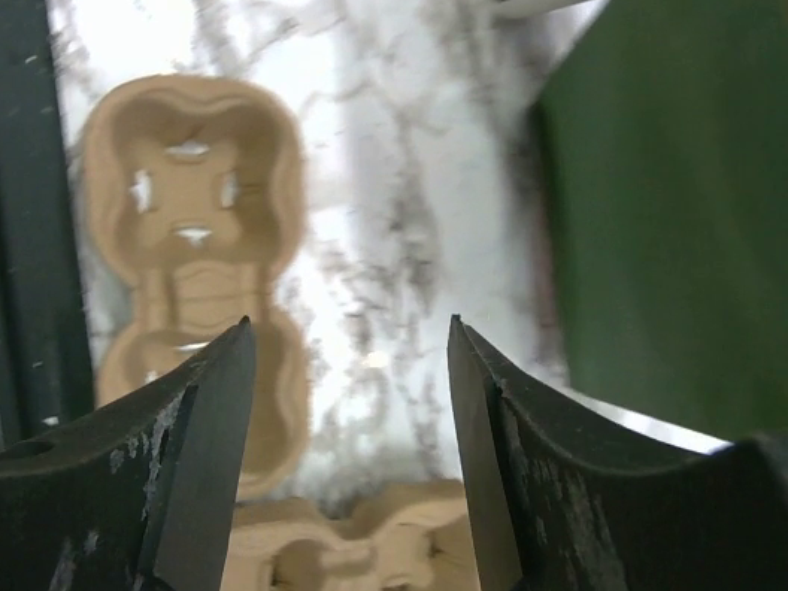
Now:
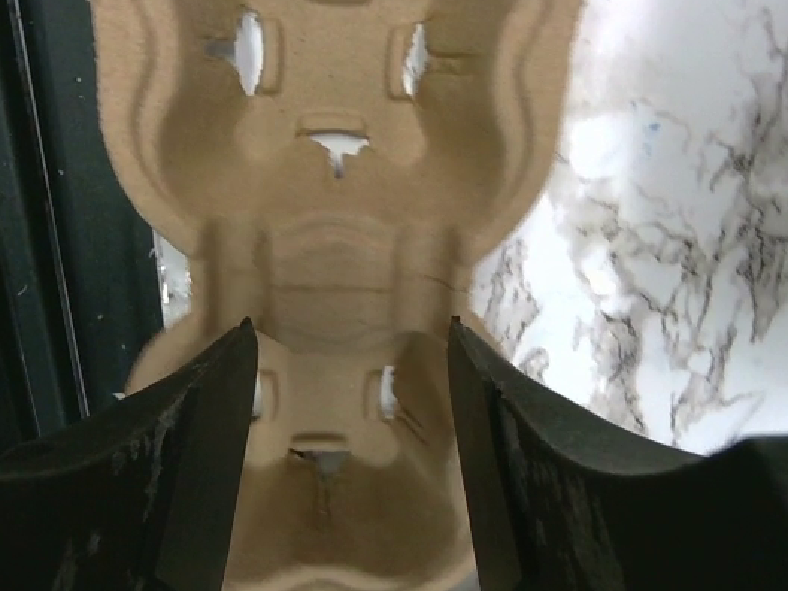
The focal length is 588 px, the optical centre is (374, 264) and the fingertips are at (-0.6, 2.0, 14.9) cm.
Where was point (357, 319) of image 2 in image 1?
[221, 314]
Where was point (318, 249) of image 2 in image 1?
[198, 279]
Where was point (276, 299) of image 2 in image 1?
[180, 307]
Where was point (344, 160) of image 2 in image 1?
[199, 240]
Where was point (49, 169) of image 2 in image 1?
[8, 267]
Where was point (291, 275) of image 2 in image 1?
[187, 293]
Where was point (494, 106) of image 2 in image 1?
[274, 205]
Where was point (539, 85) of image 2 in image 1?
[292, 196]
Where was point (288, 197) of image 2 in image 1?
[176, 257]
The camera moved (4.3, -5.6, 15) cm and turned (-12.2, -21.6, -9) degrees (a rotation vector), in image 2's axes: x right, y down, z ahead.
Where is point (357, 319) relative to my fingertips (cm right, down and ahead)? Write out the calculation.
Same point in image 1: (221, 314)
Lens distortion: small
Corrected for the turn = (221, 314) rotated by (12.2, 21.6, 9) degrees = (450, 181)
Parallax in y = 181 - 319 = -138 px
Pixels from centre = 181 - 264 = -83 px
Depth = (focal length × move down - pixels from centre × move ahead) / parallax = (588 × (-5.6) - (-83) × 15) / (-138) = (-3292.8 - (-1245)) / (-138) = -2047.8 / (-138) = 14.8 cm
Right of the camera = (x - centre x) × depth / focal length = (357 - 374) × 14.8 / 588 = -0.4 cm
Down from the camera = (y - centre y) × depth / focal length = (319 - 264) × 14.8 / 588 = 1.4 cm
From the fingertips = (right, down, depth) - fingertips = (-0.4, 1.4, 14.8) - (-0.6, 2.0, 14.9) = (0.2, -0.6, -0.1) cm
Between the fingers? yes
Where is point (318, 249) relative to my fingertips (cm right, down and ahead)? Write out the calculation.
Same point in image 1: (198, 279)
Lens distortion: small
Corrected for the turn = (198, 279) rotated by (12.2, 21.6, 9) degrees = (433, 143)
Parallax in x = 433 - 318 = 115 px
Pixels from centre = 433 - 374 = 59 px
Depth = (focal length × move right - pixels from centre × move ahead) / parallax = (588 × 4.3 - 59 × 15) / 115 = (2528.4 - 885) / 115 = 1643.4 / 115 = 14.3 cm
Right of the camera = (x - centre x) × depth / focal length = (318 - 374) × 14.3 / 588 = -1.4 cm
Down from the camera = (y - centre y) × depth / focal length = (249 - 264) × 14.3 / 588 = -0.4 cm
From the fingertips = (right, down, depth) - fingertips = (-1.4, -0.4, 14.3) - (-0.6, 2.0, 14.9) = (-0.8, -2.4, -0.6) cm
Between the fingers? no
